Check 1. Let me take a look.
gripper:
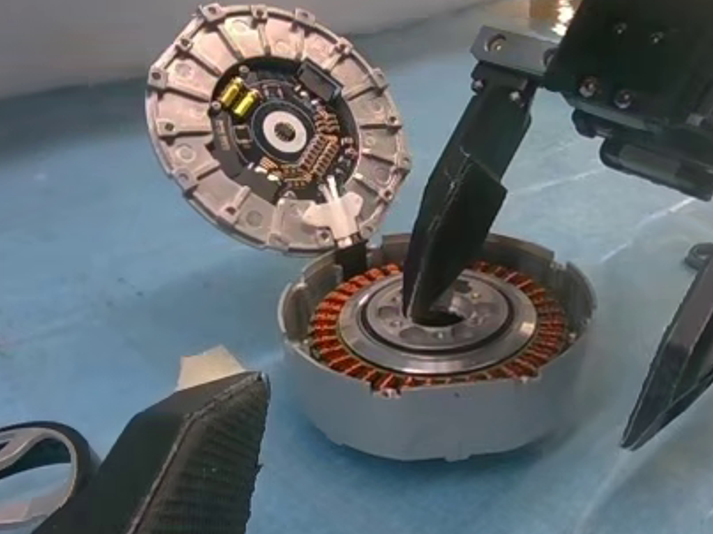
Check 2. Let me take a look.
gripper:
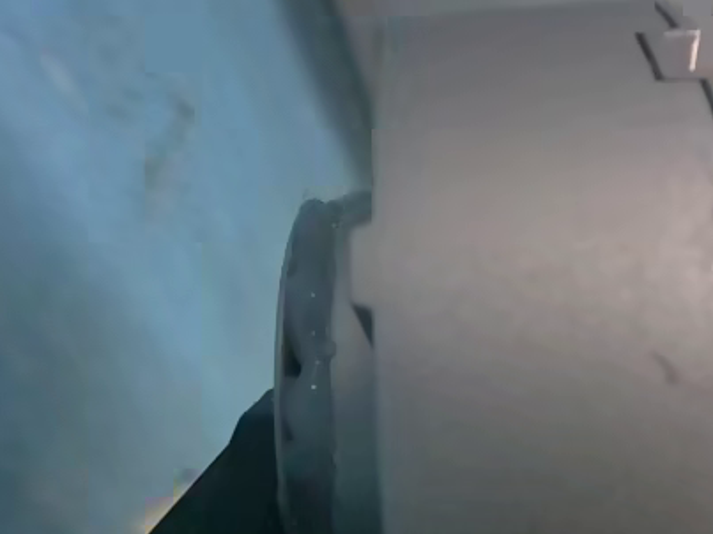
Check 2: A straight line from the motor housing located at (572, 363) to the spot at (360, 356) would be 2.0 cm long.
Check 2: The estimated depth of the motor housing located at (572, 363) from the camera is 5.6 cm.
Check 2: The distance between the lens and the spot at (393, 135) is 6.9 cm.
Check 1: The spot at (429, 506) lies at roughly 18.7 cm from the camera.
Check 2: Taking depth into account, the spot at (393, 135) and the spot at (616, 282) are 2.6 cm apart.
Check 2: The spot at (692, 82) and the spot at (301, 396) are 5.0 cm apart.
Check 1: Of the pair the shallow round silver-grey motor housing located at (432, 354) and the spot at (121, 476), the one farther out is the shallow round silver-grey motor housing located at (432, 354).
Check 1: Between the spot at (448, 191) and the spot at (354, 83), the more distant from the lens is the spot at (354, 83).
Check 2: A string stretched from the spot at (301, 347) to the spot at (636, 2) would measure 5.3 cm.
